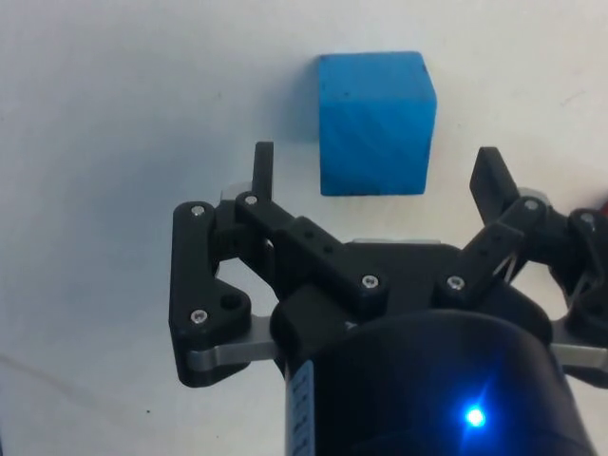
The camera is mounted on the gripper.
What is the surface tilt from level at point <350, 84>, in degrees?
88

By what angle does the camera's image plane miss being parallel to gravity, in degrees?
51

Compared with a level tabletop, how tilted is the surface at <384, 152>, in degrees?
1

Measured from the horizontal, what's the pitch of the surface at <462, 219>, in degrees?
0

